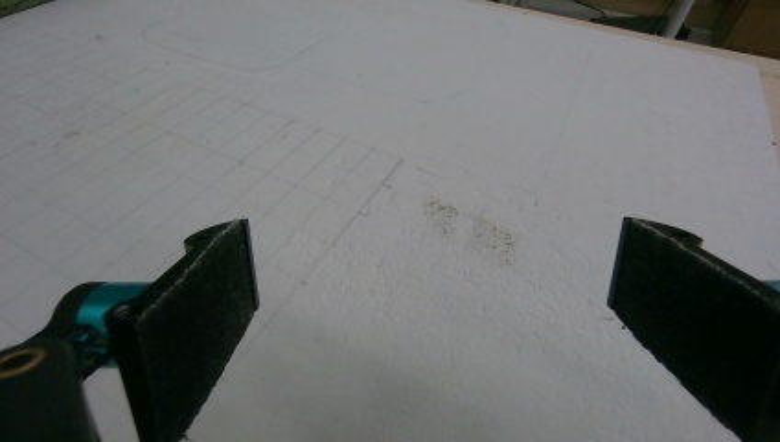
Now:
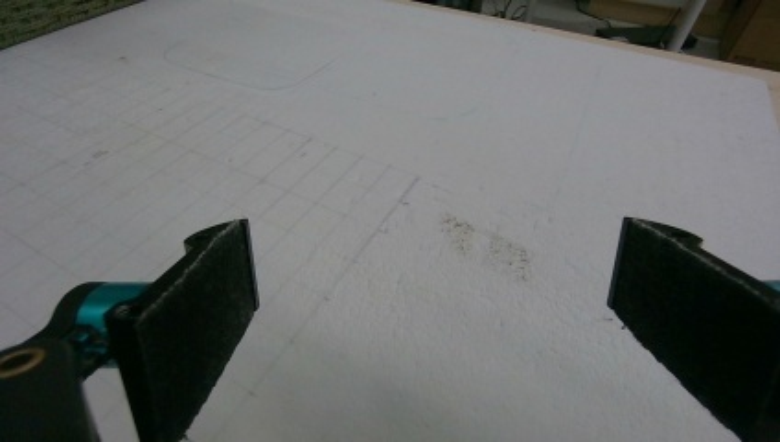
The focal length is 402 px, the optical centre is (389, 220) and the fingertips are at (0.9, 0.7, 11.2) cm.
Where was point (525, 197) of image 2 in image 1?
[511, 181]
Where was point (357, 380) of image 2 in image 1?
[333, 365]
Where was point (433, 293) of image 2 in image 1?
[414, 277]
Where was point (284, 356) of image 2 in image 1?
[257, 341]
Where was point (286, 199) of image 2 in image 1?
[265, 182]
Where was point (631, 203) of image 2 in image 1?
[620, 187]
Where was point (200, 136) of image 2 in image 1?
[177, 117]
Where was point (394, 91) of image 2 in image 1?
[380, 73]
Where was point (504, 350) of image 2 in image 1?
[486, 335]
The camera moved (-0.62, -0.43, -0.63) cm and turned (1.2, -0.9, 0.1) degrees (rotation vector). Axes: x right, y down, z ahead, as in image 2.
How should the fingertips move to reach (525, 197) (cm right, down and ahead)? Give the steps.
Same point in image 1: (511, 181)
Lens distortion: small
Without the rotation = (511, 181) rotated by (-1.2, 0.9, -0.1) degrees = (518, 189)
Disparity in y = 189 - 197 = -8 px, too small to triangulate
Estimated depth ≈ 22.5 cm
Right of the camera = (x - centre x) * depth / focal length = (525 - 389) * 22.5 / 402 = 7.6 cm
Down from the camera = (y - centre y) * depth / focal length = (197 - 220) * 22.5 / 402 = -1.3 cm
Offset = (right, down, depth) - fingertips = (7.6, -1.3, 22.5) - (0.9, 0.7, 11.2) = (6.7, -2.0, 11.3) cm
Between the fingers? no
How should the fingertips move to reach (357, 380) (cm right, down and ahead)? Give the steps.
Same point in image 1: (333, 365)
Lens distortion: small
Without the rotation = (333, 365) rotated by (-1.2, 0.9, -0.1) degrees = (339, 374)
Disparity in x = 339 - 357 = -18 px
Pixels from centre = 339 - 389 = -50 px
Depth = (focal length * move right - pixels from centre * move ahead) / disparity = (402 * (-0.62) - (-50) * (-0.63)) / (-18) = (-249.24 - 31.5) / (-18) = -280.74 / (-18) = 15.6 cm
Right of the camera = (x - centre x) * depth / focal length = (357 - 389) * 15.6 / 402 = -1.2 cm
Down from the camera = (y - centre y) * depth / focal length = (380 - 220) * 15.6 / 402 = 6.2 cm
Offset = (right, down, depth) - fingertips = (-1.2, 6.2, 15.6) - (0.9, 0.7, 11.2) = (-2.1, 5.5, 4.4) cm
Between the fingers? no
